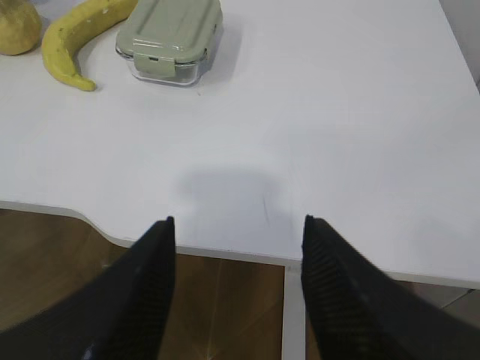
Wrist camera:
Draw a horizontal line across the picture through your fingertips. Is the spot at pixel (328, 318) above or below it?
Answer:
below
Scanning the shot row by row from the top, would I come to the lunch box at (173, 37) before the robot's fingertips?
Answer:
yes
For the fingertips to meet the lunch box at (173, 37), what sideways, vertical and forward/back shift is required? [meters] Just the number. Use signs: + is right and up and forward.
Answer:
-0.068, +0.032, +0.355
